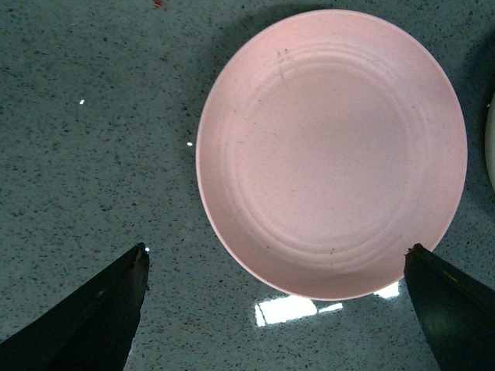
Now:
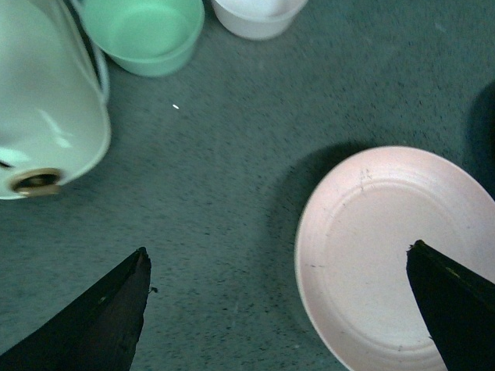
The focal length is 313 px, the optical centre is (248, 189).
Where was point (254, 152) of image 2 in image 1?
out of view
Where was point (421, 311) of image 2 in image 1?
on the gripper
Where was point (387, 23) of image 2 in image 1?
out of view
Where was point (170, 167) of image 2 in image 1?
out of view
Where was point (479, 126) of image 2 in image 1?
out of view
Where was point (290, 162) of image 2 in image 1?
out of view
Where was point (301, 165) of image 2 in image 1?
out of view
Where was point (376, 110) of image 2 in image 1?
out of view
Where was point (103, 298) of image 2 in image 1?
on the gripper
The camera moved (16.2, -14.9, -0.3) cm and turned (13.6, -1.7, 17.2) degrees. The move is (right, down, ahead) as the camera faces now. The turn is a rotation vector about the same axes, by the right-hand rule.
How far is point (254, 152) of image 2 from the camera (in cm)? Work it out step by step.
Same point in image 1: out of view, so can't triangulate
Estimated depth ≈ 32.8 cm
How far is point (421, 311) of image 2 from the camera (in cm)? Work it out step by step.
Same point in image 1: it moves with the camera, so can't triangulate
Estimated depth ≈ 9.0 cm
